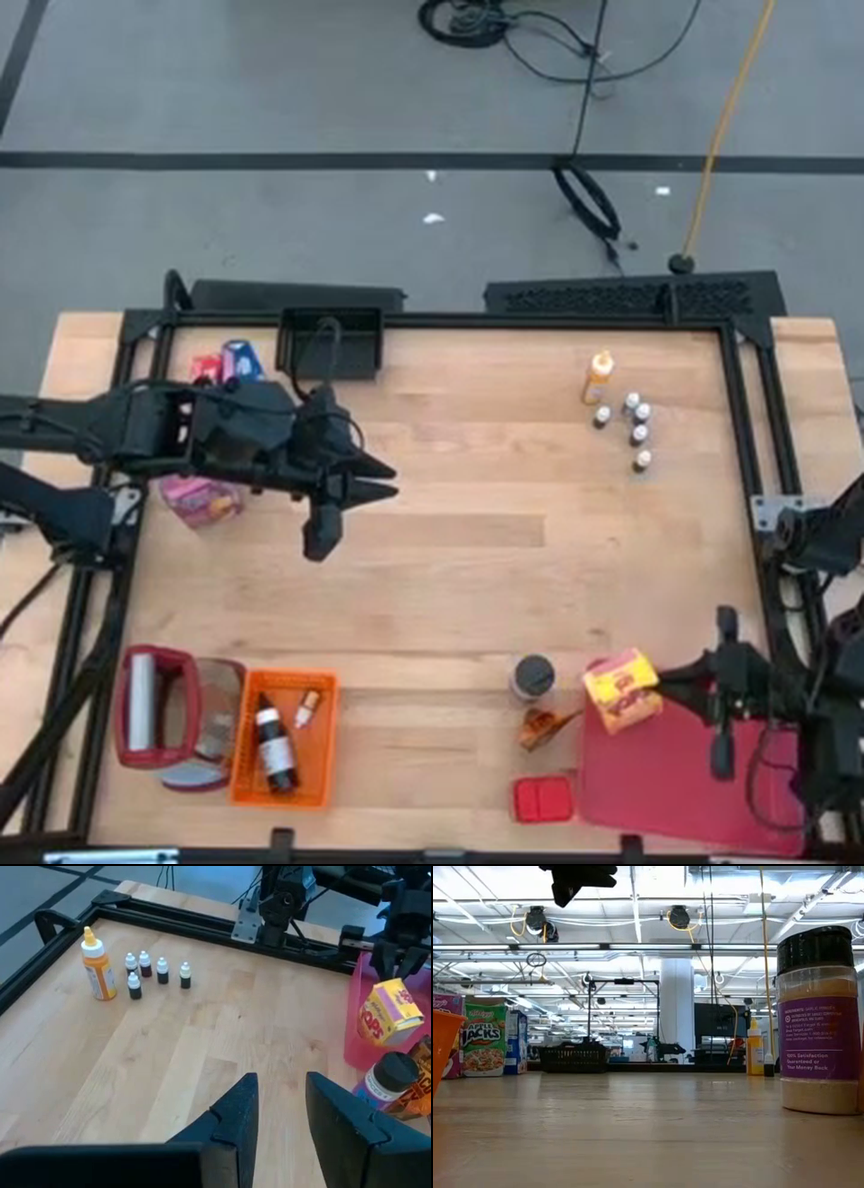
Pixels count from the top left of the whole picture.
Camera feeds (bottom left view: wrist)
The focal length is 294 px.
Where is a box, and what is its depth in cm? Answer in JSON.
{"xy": [390, 1013], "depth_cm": 37.9}
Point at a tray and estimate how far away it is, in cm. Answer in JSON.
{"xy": [353, 1048], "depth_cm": 44.0}
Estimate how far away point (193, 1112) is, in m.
0.374
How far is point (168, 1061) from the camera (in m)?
0.415
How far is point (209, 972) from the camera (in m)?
0.551
